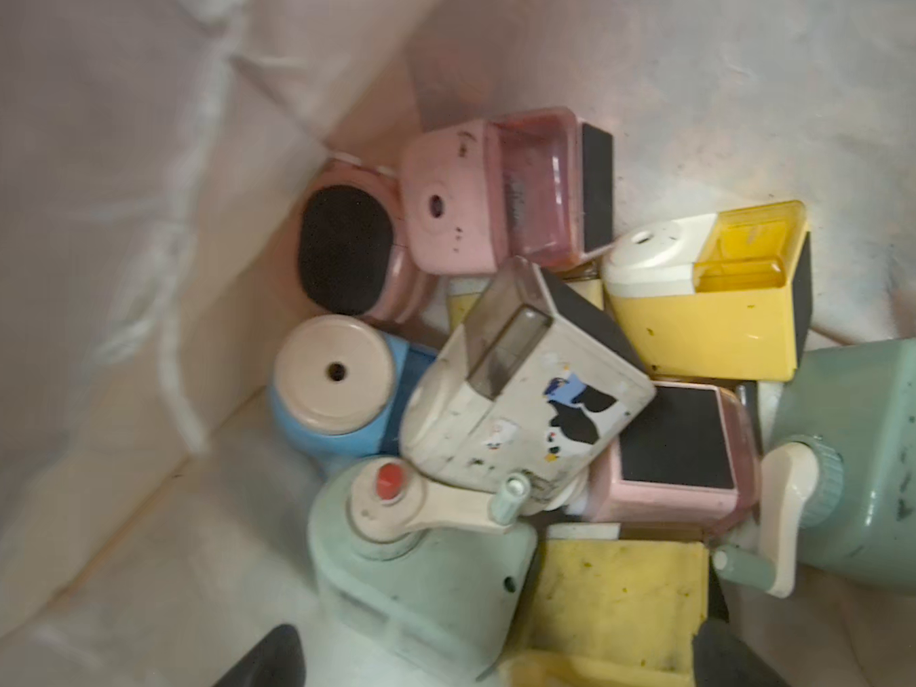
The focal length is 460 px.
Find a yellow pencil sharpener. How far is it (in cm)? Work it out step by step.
Pixel: (703, 278)
Edges: (699, 215), (722, 378)
Apparent size = √((722 - 699)² + (378 - 215)²) = 165 px
Real size ≈ 6.9 cm
Distance from the camera = focal length × real size / apparent size = 460 × 6.9 / 165 = 19.2 cm
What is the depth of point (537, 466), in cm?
17.4
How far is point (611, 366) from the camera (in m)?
0.154
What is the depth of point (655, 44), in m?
0.148
